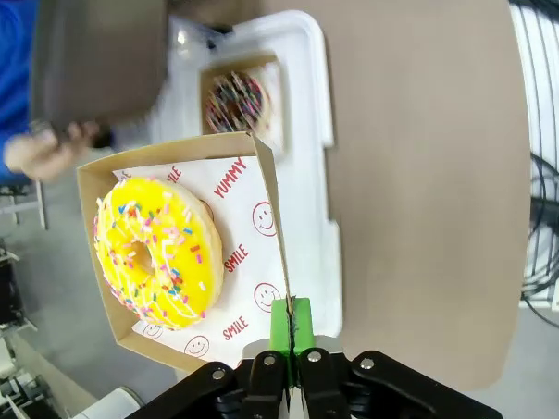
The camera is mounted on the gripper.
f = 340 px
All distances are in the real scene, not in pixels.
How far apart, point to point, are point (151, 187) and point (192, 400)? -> Approximately 11.9 cm.
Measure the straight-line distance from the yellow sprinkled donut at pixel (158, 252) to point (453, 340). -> Approximately 42.0 cm.
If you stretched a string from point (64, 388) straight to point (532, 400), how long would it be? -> Approximately 476.6 cm.
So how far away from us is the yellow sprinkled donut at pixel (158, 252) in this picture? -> Approximately 16.8 cm.
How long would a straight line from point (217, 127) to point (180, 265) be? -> Approximately 32.5 cm.
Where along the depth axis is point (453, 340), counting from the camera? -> Approximately 40.3 cm.
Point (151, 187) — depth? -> Approximately 17.2 cm.
